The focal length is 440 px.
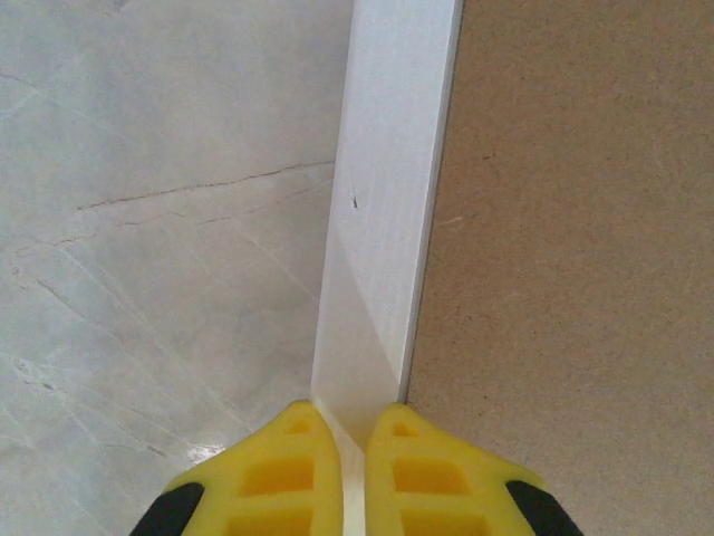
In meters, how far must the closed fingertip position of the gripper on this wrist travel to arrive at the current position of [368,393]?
0.009

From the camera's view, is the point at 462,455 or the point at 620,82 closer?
the point at 462,455

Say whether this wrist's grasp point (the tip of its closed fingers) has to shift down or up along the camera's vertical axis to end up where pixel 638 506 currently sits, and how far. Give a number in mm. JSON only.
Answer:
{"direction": "down", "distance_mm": 35}

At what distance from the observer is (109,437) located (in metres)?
0.115

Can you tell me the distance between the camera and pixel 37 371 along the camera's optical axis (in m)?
0.112

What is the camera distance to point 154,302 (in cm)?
11.0

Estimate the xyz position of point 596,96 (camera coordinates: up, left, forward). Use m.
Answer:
(0.042, -0.060, 0.106)

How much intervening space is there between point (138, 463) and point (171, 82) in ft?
0.323

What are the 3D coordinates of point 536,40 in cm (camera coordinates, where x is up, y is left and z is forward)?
(5.5, -4.4, 10.4)

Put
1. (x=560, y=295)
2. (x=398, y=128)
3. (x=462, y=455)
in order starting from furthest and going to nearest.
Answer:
(x=560, y=295), (x=398, y=128), (x=462, y=455)

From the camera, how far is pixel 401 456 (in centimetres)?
7.1

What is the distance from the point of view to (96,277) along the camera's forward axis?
0.356 ft

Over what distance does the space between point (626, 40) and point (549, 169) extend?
0.035 m

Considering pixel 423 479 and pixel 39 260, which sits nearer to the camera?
pixel 423 479

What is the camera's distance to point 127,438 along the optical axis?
4.55 inches

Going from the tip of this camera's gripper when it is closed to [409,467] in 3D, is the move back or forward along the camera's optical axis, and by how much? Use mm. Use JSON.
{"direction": "back", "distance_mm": 22}

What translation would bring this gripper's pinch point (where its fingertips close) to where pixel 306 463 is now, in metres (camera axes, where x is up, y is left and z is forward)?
(0.004, 0.008, -0.022)

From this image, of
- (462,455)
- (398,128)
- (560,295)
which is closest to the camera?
(462,455)

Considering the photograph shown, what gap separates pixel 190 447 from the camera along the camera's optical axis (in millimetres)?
117

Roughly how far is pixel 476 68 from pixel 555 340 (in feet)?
0.240

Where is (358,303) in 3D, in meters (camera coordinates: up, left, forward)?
(-0.007, -0.002, 0.095)

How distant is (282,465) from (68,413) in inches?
3.02

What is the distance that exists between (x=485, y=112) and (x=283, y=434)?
8.6cm

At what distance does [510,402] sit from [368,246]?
64mm

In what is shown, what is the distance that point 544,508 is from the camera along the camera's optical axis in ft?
0.185

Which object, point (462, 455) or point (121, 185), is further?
point (121, 185)

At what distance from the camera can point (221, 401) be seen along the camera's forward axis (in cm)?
11.5
